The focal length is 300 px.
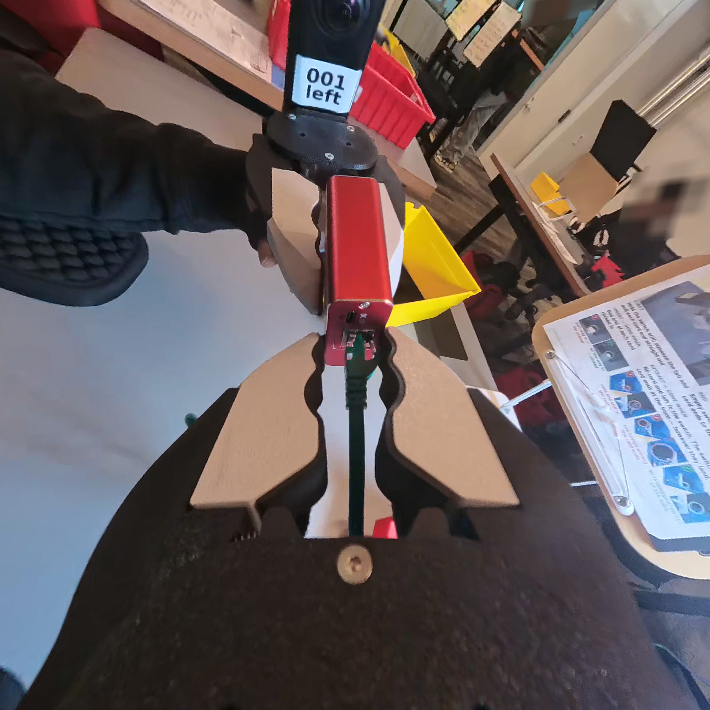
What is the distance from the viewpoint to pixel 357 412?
0.13m

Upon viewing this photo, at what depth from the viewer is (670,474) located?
33.3 centimetres

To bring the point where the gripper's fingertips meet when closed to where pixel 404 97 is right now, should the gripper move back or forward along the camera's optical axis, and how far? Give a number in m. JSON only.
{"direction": "forward", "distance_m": 0.576}

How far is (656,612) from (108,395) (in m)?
2.89

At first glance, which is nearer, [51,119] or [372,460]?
[51,119]

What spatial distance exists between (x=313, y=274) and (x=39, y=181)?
25.0 cm

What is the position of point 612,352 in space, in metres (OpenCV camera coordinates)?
(0.344, -0.004, 0.398)

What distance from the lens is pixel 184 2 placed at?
559mm

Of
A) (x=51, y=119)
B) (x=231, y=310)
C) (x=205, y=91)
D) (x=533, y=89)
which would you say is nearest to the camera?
(x=51, y=119)

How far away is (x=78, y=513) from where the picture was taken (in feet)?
0.73

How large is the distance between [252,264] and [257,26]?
70.3 centimetres

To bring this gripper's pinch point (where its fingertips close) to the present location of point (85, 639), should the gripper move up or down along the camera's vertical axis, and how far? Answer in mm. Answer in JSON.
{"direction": "down", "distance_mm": 51}

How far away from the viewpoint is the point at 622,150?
147.8 centimetres

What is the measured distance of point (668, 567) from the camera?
1.033 feet

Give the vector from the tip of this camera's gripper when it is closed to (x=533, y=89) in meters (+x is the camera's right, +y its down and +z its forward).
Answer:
(2.699, -4.018, 4.370)

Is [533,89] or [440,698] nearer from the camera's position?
[440,698]

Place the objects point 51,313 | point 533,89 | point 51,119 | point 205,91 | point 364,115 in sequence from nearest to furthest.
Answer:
1. point 51,119
2. point 51,313
3. point 205,91
4. point 364,115
5. point 533,89

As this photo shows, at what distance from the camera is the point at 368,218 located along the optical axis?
0.12 meters

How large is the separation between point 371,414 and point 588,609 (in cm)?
36.6

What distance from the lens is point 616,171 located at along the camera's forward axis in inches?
60.33

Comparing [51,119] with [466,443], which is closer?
[466,443]

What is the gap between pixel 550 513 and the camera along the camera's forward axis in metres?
0.06

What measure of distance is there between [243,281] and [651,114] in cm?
578.7

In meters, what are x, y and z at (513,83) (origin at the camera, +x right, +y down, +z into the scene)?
(1.472, -2.529, 2.773)

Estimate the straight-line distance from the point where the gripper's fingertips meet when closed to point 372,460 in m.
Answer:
0.28

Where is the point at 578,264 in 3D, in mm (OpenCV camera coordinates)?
(1261, -511, 1683)
